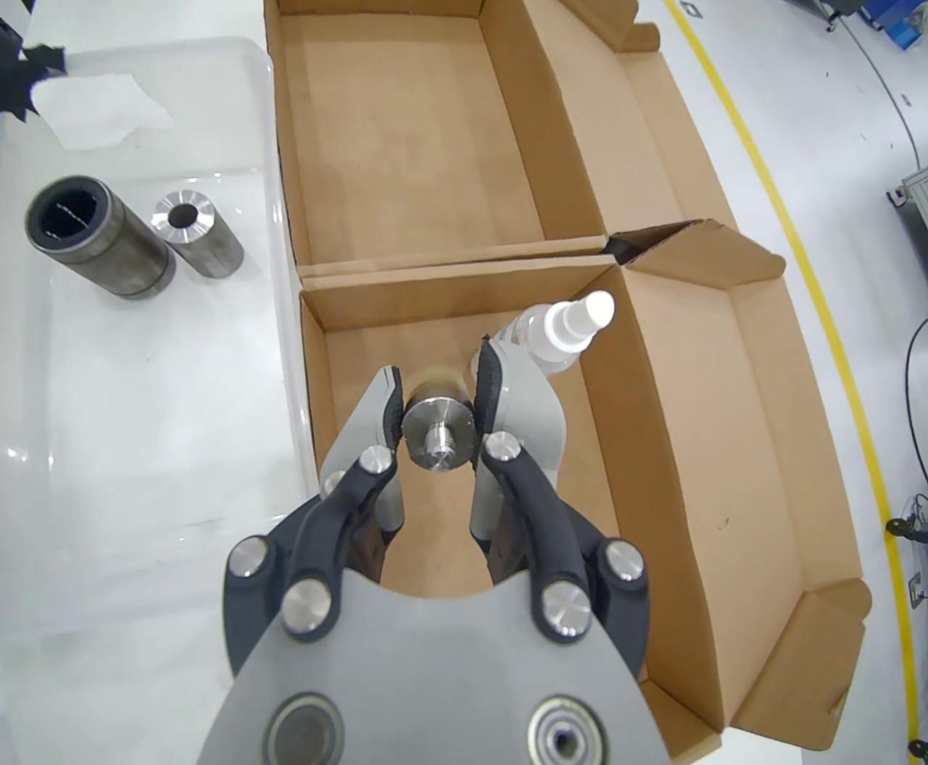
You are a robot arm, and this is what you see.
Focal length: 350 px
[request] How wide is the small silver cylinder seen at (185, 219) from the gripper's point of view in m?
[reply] 0.036 metres
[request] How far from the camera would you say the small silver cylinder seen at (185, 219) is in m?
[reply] 0.218 metres
